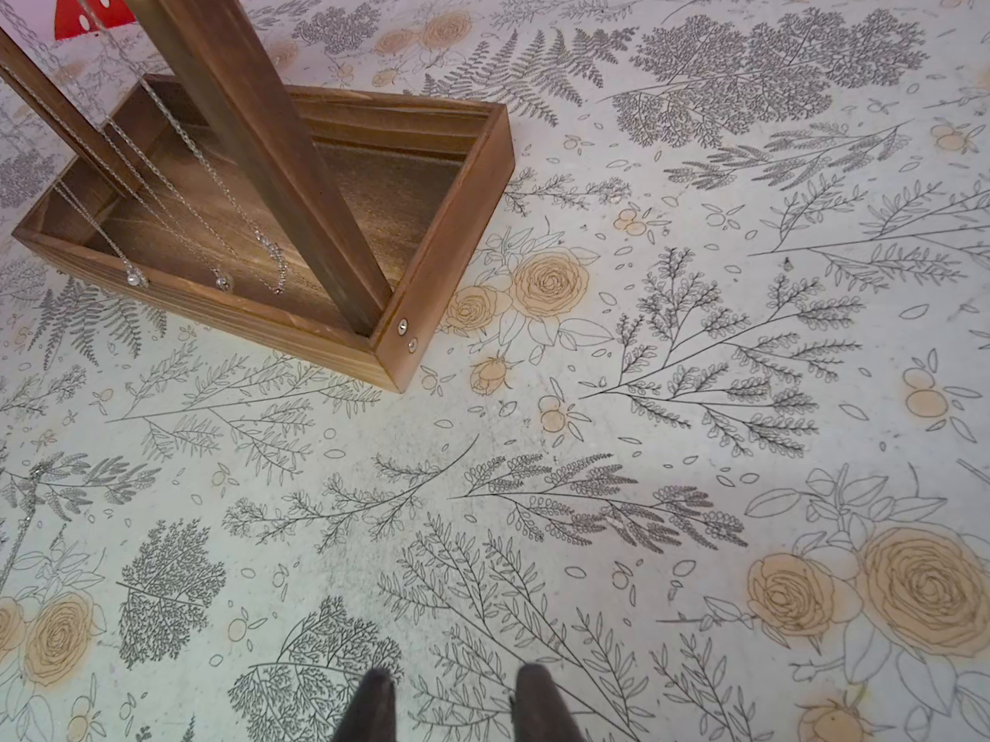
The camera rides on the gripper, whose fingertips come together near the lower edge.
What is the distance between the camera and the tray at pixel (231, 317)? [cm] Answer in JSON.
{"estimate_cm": 28.3}
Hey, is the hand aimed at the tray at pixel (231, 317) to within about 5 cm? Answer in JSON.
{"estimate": false}
